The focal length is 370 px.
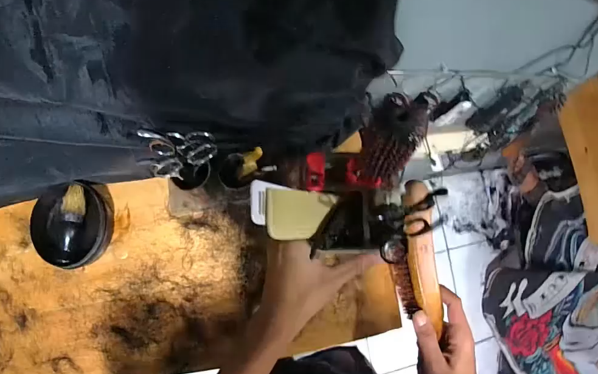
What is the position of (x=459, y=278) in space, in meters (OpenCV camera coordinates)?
(0.640, 0.335, 1.344)

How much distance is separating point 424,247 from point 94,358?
1.302ft

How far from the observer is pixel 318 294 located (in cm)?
33.0

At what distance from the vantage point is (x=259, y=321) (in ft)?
1.113

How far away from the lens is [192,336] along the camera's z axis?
1.256 ft

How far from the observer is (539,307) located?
103.1 centimetres

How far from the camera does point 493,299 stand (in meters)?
1.295

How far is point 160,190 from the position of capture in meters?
0.413

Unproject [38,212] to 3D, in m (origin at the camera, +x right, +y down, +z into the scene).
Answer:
(-0.295, 0.018, 0.351)

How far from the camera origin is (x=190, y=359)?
1.247ft

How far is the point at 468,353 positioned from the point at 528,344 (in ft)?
3.229

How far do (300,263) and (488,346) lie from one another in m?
1.352

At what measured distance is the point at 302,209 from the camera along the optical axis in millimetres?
313

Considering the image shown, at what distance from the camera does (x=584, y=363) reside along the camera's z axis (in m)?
0.742

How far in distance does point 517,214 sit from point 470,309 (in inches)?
16.44

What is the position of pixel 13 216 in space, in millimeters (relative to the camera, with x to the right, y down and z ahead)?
(-370, 23, 384)
